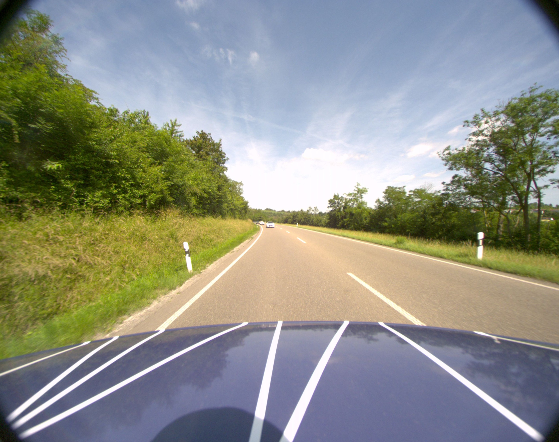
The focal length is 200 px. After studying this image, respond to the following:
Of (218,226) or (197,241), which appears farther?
(218,226)

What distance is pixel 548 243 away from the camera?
16895mm

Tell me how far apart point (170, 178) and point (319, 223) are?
228 feet

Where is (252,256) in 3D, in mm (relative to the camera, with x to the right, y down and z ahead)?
(-1378, 1602, 9615)

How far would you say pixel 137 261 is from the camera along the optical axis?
21.8 ft

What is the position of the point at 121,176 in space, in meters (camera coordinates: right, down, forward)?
(-7.19, -2.09, 8.86)

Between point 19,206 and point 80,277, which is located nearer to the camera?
point 80,277

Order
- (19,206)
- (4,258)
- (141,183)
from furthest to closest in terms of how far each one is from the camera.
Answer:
1. (141,183)
2. (19,206)
3. (4,258)

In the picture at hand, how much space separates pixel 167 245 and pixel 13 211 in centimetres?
443

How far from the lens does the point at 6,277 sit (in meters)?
3.68

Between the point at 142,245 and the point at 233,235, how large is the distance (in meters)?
12.6

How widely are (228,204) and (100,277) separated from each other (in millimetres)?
27849

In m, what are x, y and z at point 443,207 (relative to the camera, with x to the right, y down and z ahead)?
(23.09, -2.18, 27.90)

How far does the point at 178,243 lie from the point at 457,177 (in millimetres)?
31497

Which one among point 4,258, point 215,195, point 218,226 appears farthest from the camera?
point 215,195

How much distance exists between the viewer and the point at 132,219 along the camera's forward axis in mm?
8138

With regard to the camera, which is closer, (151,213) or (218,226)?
(151,213)

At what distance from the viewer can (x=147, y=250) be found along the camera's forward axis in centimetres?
747

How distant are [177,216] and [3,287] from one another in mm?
9938

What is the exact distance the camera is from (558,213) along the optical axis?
686 inches

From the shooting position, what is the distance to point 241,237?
19815 mm

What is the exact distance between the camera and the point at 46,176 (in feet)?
20.5

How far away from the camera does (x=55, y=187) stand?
6733mm
